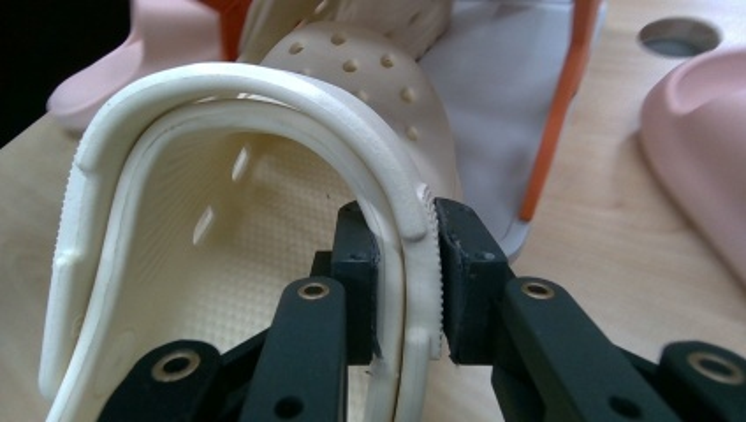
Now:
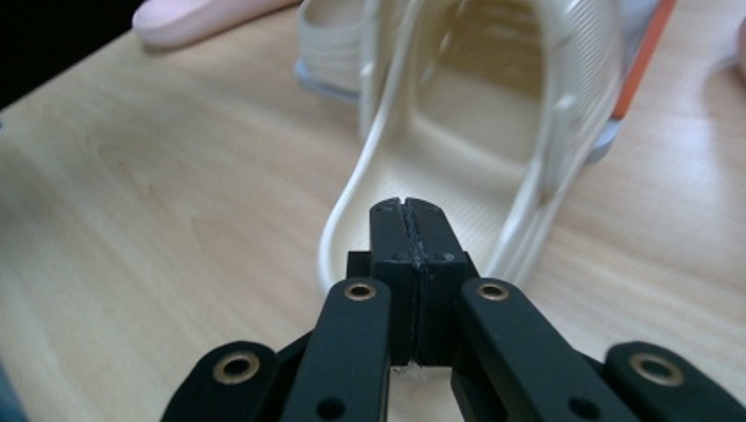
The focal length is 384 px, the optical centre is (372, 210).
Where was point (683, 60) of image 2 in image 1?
[594, 137]
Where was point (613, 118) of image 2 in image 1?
[520, 221]
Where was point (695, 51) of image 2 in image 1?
[606, 126]
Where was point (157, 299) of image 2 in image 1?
out of view
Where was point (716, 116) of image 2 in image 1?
[624, 206]
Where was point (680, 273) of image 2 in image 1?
hidden
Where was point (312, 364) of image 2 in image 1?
on the gripper
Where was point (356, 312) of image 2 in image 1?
on the gripper
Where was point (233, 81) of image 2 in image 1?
hidden
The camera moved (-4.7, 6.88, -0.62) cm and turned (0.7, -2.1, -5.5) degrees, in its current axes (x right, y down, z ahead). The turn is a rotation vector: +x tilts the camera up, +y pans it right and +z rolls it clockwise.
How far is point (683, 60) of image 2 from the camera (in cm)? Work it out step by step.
Same point in image 1: (594, 137)
Lens distortion: small
Corrected for the turn = (594, 137) rotated by (-0.7, 2.1, 5.5) degrees = (619, 163)
Disparity in y = 163 - 60 = 103 px
Pixels from centre = 163 - 210 = -47 px
Depth = (focal length * move down - pixels from centre * move ahead) / disparity = (384 * 6.88 - (-47) * (-0.62)) / 103 = (2641.92 - 29.14) / 103 = 2612.78 / 103 = 25.4 cm
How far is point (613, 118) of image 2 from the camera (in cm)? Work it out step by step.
Same point in image 1: (520, 221)
Lens distortion: small
Corrected for the turn = (520, 221) rotated by (-0.7, 2.1, 5.5) degrees = (534, 241)
Disparity in y = 241 - 118 = 123 px
Pixels from centre = 241 - 210 = 31 px
Depth = (focal length * move down - pixels from centre * move ahead) / disparity = (384 * 6.88 - 31 * (-0.62)) / 123 = (2641.92 - (-19.22)) / 123 = 2661.14 / 123 = 21.6 cm
